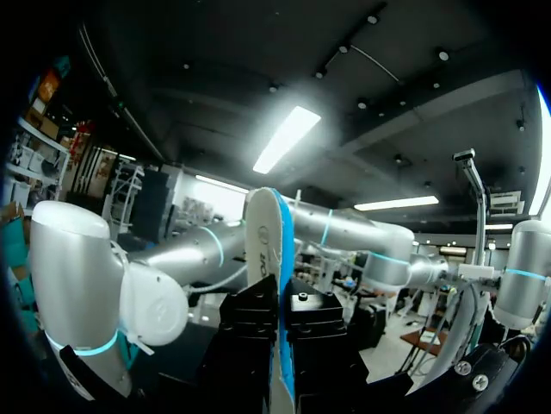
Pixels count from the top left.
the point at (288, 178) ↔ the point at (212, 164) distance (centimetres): 218
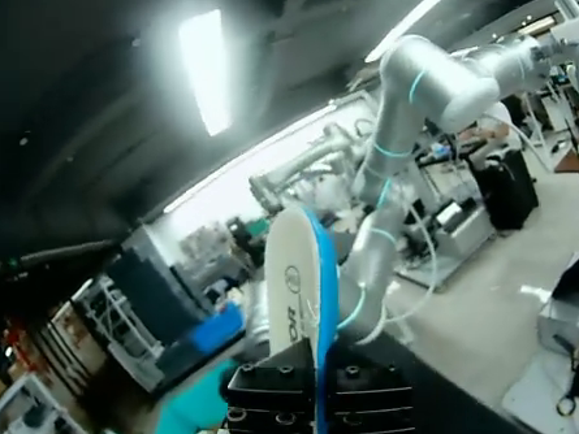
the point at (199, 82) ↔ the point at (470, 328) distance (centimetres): 264
